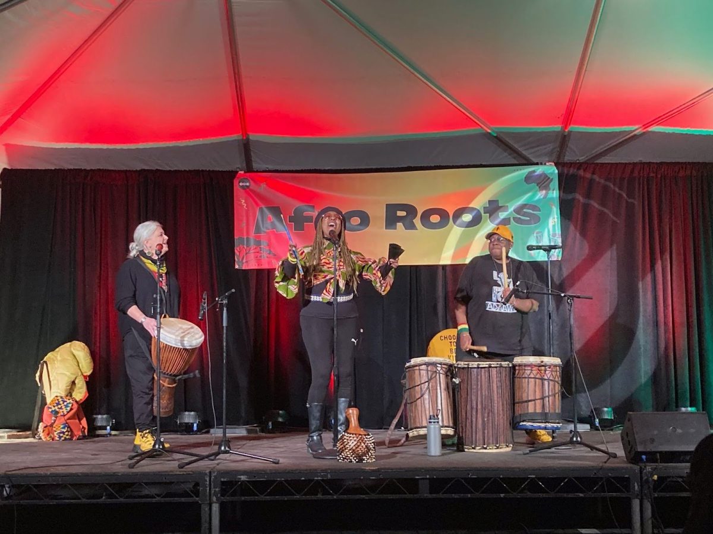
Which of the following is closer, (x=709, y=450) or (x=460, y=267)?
(x=709, y=450)

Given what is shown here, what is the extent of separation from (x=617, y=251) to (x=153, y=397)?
16.1 feet

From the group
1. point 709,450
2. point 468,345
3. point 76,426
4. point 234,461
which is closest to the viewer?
point 709,450

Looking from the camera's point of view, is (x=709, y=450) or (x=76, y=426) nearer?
(x=709, y=450)

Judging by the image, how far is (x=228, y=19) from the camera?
572cm

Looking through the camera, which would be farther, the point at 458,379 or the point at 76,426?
the point at 76,426

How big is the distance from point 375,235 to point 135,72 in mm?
2743

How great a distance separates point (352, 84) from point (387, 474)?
3453 mm

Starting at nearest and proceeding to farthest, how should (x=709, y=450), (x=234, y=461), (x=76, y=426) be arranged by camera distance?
(x=709, y=450) < (x=234, y=461) < (x=76, y=426)

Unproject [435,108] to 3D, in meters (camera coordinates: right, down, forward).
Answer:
(0.72, -1.44, 6.89)

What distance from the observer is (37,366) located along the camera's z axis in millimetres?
7609

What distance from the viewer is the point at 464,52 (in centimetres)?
612

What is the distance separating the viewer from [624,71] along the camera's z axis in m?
6.34

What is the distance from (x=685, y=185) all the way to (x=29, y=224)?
6.79 metres

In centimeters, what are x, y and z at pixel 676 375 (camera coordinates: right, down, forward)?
(321, 109, 766)

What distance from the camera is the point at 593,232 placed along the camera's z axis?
790 cm

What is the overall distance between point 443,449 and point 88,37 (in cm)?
417

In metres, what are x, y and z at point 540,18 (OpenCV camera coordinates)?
(1.37, -1.85, 5.68)

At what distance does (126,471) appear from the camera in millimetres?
4637

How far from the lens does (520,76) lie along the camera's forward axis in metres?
6.43

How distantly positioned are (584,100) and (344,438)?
3816mm

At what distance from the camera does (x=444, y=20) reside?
5707mm

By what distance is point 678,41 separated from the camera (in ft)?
19.4
